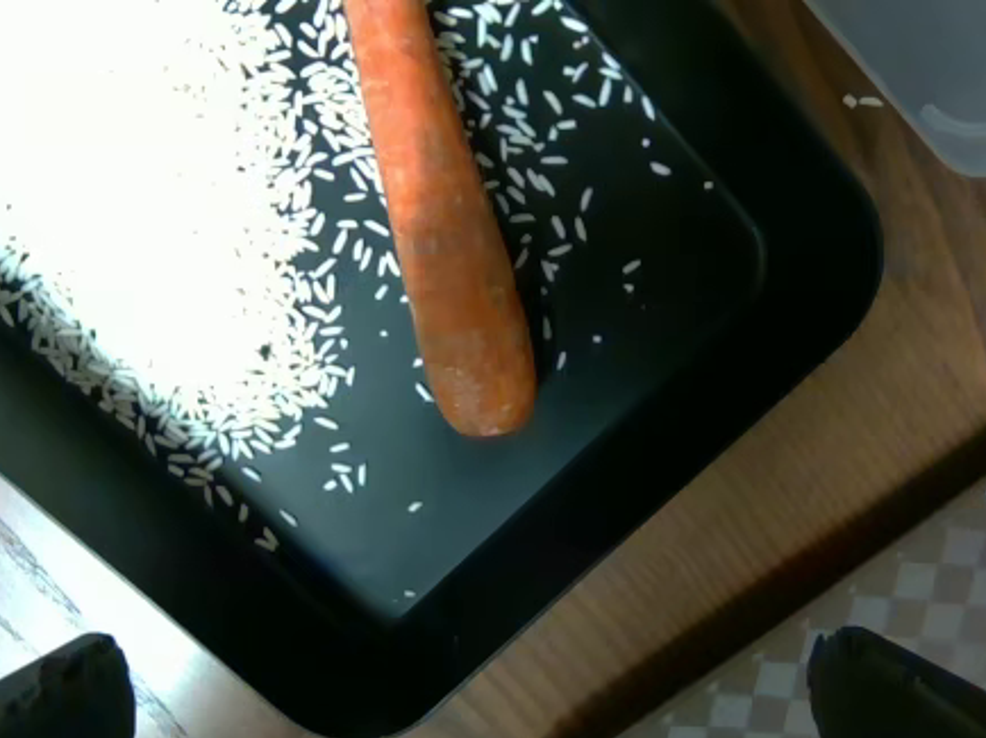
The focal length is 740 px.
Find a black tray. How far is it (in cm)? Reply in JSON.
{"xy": [282, 621], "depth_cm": 20.7}
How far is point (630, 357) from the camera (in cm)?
20.9
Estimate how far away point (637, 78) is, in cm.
19.3
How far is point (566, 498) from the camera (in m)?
0.210
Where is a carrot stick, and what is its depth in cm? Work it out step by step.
Position in the image: (473, 339)
Endpoints: (391, 225), (488, 201)
Size in pixels = √((488 − 391)² + (225 − 201)²) = 100 px
Physical size ≈ 2.5 cm
Distance from the camera = focal length × physical size ÷ size in pixels = 740 × 2.5 ÷ 100 = 18.5 cm
